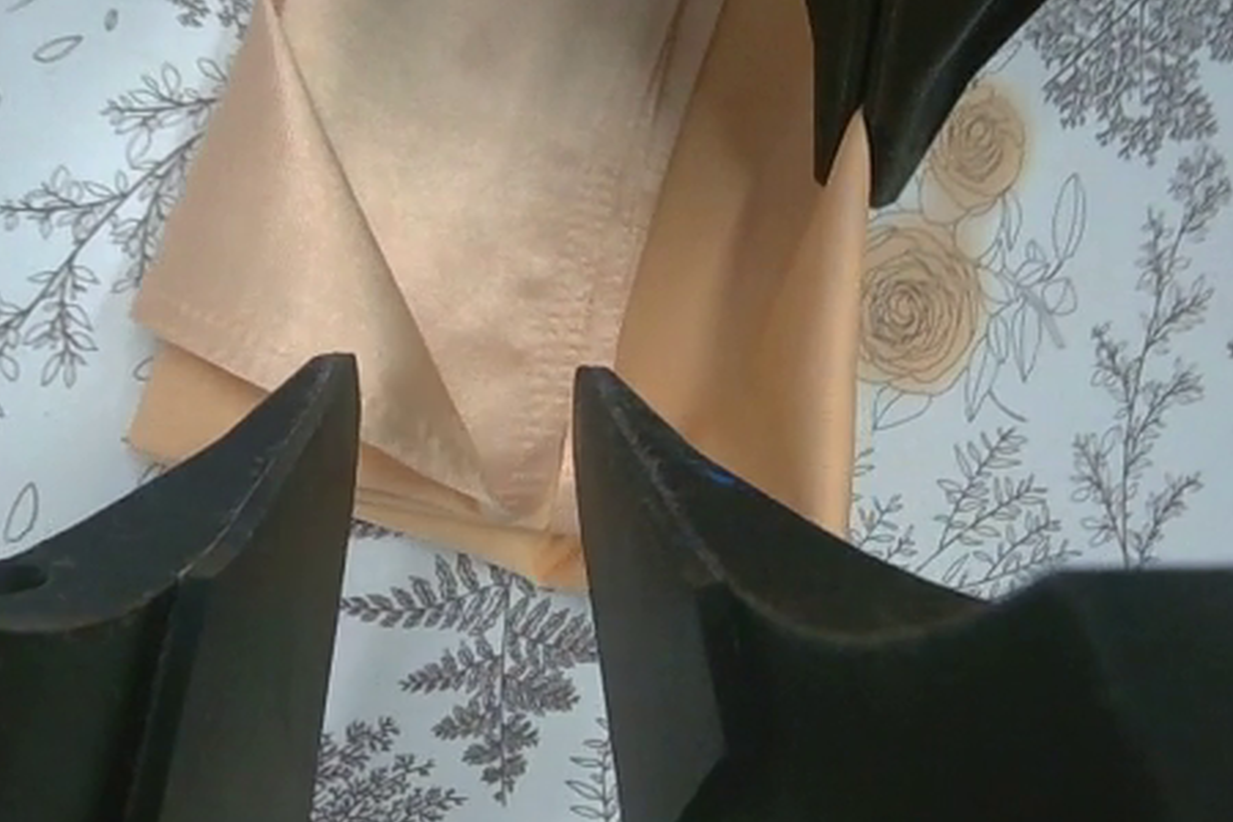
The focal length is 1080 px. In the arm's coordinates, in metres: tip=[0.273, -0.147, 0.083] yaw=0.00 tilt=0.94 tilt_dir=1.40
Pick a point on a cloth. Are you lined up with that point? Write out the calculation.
Cloth: pixel (478, 176)
Where the gripper would land if lowered vertically: (408, 368)
Error right in the picture ~ 0.016 m
Error up in the picture ~ 0.036 m
Picture right, in the arm's axes = (cos(yaw), sin(yaw)) = (cos(0.00), sin(0.00)) = (1.000, 0.000)
Picture up, in the arm's axes = (-sin(yaw), cos(yaw)) = (0.000, 1.000)
Move = error right * picture right + error up * picture up = 0.016 * (1.000, 0.000) + 0.036 * (0.000, 1.000) = (0.016, 0.036) m
Goal = tip + move = (0.273, -0.147) + (0.016, 0.036) = (0.289, -0.111) m
Distance to move = sqrt(0.016**2 + 0.036**2) = 0.039 m
Lined up (within 0.02 m)? 0.039 >= 0.02, so no
